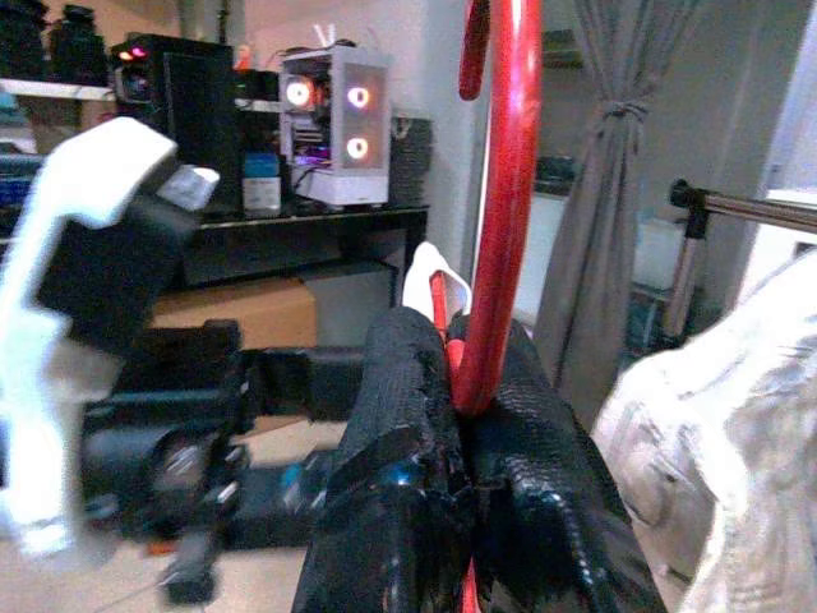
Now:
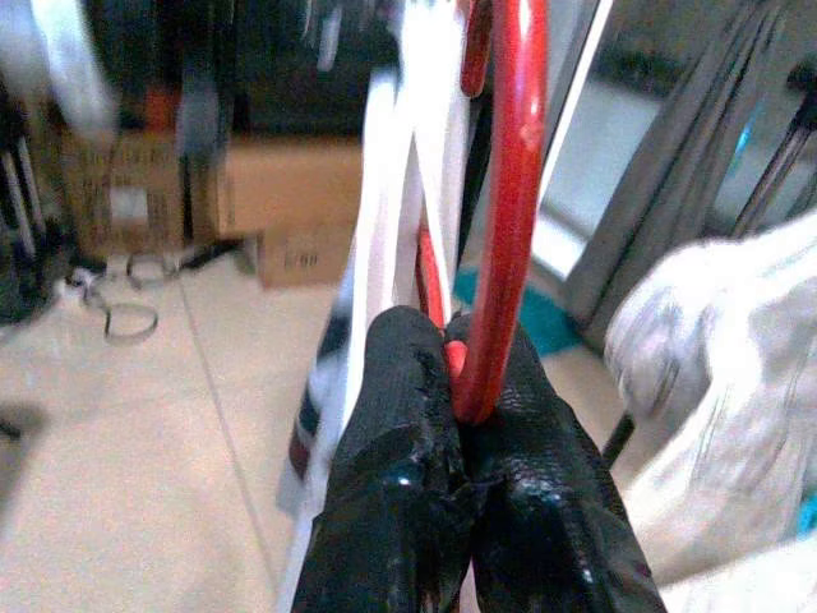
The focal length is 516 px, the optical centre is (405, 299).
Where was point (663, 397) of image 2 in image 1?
[667, 506]
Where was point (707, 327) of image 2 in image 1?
[690, 440]
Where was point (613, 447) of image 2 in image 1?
hidden
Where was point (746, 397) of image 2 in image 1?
[746, 501]
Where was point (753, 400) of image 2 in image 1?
[752, 504]
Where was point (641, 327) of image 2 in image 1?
[624, 438]
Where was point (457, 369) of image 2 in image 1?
on the gripper
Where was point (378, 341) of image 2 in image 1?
on the gripper
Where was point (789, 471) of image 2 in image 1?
[800, 554]
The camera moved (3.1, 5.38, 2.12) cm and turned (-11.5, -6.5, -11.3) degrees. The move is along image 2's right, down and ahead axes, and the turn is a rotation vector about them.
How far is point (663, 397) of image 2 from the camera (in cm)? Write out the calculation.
Same point in image 1: (667, 506)
Lens distortion: small
With the camera's turn undone = (667, 506) rotated by (11.5, 6.5, 11.3) degrees = (687, 454)
Shift in y = 454 − 397 = 57 px
Pixels from centre = 454 − 299 = 155 px
Depth = (focal length × move down − pixels from centre × move ahead) / shift = (516 × 5.38 − 155 × 2.12) / 57 = (2776.08 − 328.6) / 57 = 2447.48 / 57 = 42.9 cm
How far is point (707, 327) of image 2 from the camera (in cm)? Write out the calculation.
Same point in image 1: (690, 440)
Lens distortion: small
With the camera's turn undone = (690, 440) rotated by (11.5, 6.5, 11.3) degrees = (731, 399)
Shift in y = 399 − 327 = 72 px
Pixels from centre = 399 − 299 = 100 px
Depth = (focal length × move down − pixels from centre × move ahead) / shift = (516 × 5.38 − 100 × 2.12) / 72 = (2776.08 − 212) / 72 = 2564.08 / 72 = 35.6 cm
